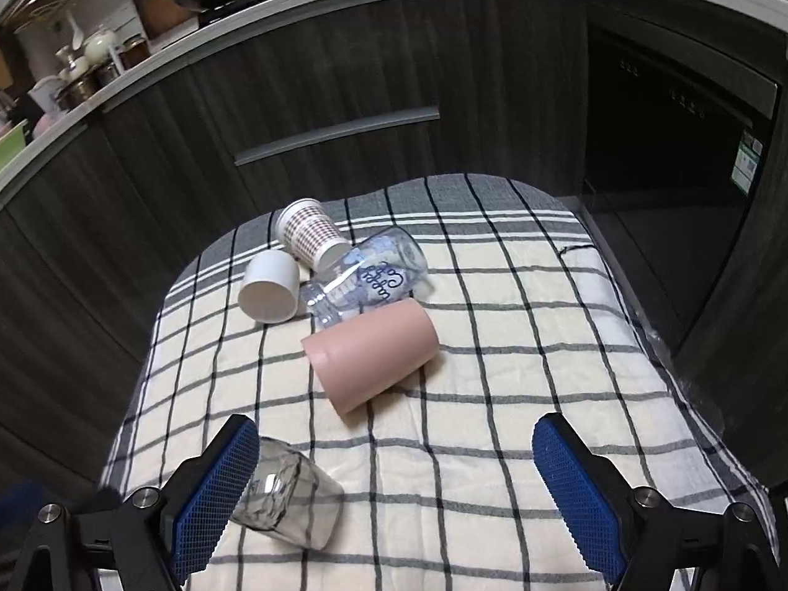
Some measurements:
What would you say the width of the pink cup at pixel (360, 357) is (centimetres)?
about 6.5cm
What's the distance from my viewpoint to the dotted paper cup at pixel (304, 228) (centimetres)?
about 44.3cm
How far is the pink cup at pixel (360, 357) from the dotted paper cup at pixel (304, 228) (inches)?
about 8.3in
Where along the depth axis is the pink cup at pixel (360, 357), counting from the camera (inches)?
about 12.0in
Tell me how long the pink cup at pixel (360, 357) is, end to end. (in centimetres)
about 10.6cm
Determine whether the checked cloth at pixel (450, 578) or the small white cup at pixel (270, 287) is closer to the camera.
the checked cloth
